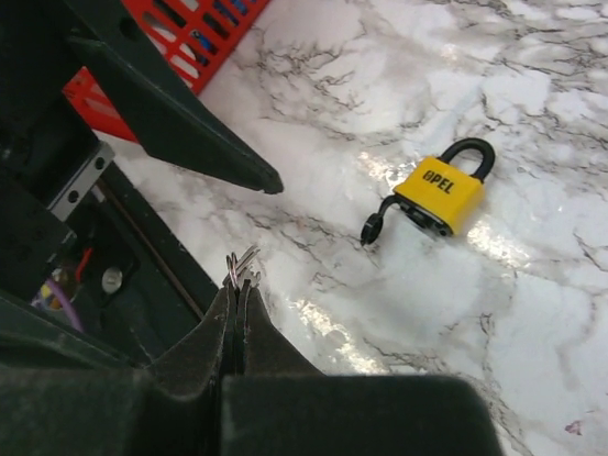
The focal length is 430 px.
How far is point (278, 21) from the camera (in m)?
0.419
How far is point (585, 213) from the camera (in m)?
0.254
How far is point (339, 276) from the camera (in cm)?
32.9
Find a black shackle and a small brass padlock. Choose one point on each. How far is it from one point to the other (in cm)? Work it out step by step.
Black shackle: pixel (482, 146), depth ≈ 28.1 cm
Small brass padlock: pixel (438, 196), depth ≈ 27.4 cm
Gap across the image ≈ 4.6 cm
Depth gap = 28.1 - 27.4 = 0.7 cm
Total distance = sqrt(gap across the image^2 + depth gap^2) = sqrt(4.6^2 + 0.7^2) = 4.7 cm
